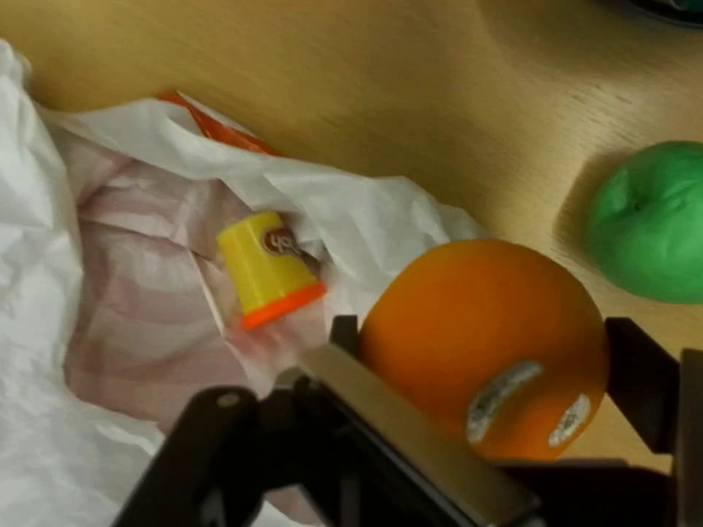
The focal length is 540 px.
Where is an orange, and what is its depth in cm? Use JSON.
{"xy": [485, 341], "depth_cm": 13.2}
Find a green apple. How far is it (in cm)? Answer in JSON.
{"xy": [681, 233], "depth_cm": 23.4}
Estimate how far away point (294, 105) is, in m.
0.314
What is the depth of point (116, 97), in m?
0.324
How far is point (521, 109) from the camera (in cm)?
30.1
